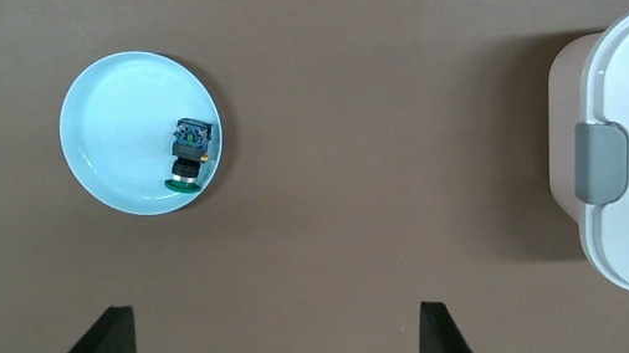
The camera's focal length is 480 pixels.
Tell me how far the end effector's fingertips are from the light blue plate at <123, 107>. 0.442 m.
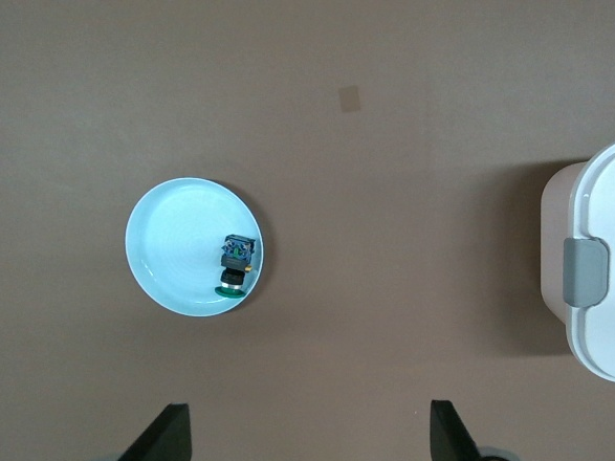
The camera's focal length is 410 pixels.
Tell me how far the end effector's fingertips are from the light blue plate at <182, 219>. 0.439 m.
